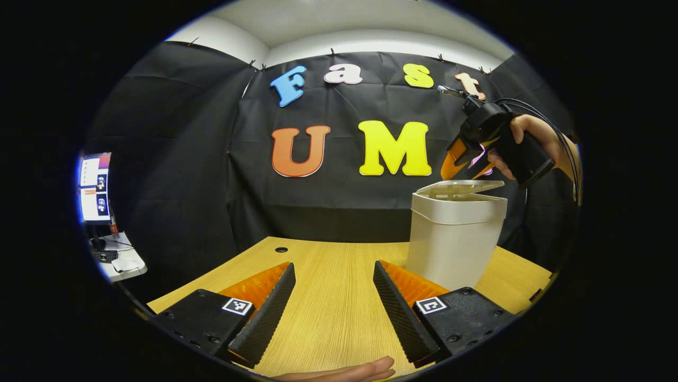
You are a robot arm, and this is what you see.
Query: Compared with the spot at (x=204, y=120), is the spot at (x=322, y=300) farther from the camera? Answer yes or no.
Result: no
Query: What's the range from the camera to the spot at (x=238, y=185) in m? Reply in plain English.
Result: Looking through the camera, the spot at (x=238, y=185) is about 0.80 meters away.
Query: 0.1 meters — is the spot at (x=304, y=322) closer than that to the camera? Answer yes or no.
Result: no
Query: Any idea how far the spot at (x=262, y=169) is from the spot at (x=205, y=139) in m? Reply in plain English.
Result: The spot at (x=262, y=169) and the spot at (x=205, y=139) are 0.39 meters apart.
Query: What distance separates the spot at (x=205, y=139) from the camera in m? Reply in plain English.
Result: Relative to the camera, the spot at (x=205, y=139) sits at a depth of 0.64 meters.
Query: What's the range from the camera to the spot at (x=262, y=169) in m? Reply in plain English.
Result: The camera sees the spot at (x=262, y=169) at a depth of 0.78 meters.
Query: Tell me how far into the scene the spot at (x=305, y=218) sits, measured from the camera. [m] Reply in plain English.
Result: The estimated depth of the spot at (x=305, y=218) from the camera is 0.76 meters.
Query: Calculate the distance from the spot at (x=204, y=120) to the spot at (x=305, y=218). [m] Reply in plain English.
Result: The 3D distance between the spot at (x=204, y=120) and the spot at (x=305, y=218) comes to 0.82 meters.
